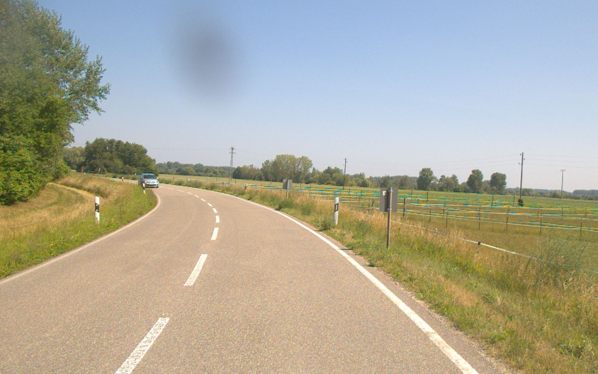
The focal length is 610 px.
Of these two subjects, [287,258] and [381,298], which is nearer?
[381,298]

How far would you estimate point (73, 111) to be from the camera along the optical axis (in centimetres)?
4499

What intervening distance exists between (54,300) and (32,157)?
116 feet

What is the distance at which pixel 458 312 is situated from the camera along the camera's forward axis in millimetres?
6979

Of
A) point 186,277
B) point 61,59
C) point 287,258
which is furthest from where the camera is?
point 61,59

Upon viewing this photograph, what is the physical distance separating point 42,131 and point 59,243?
33083 mm

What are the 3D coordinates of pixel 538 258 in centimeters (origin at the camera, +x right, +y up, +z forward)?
(369, -105, 927)

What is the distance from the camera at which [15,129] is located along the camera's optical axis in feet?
124

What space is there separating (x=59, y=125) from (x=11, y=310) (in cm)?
3861

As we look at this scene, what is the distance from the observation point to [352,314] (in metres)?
6.93

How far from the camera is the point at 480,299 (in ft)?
25.8

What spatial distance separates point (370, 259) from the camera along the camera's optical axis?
1139cm

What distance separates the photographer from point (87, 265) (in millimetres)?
11153

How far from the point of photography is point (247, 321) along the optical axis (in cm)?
670

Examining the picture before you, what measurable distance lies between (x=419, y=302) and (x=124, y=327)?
3586 millimetres

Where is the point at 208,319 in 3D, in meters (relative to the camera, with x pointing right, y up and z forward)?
(-1.00, -1.40, 6.74)

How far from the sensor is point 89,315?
707 cm

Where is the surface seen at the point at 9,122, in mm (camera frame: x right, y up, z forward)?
(-17460, 3719, 37168)

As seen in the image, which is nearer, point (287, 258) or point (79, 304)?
point (79, 304)

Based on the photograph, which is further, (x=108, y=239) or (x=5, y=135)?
(x=5, y=135)

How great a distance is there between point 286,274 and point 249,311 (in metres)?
2.74

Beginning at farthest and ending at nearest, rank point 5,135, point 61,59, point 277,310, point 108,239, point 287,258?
point 61,59 > point 5,135 > point 108,239 > point 287,258 > point 277,310

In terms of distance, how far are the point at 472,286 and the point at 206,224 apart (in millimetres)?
12801
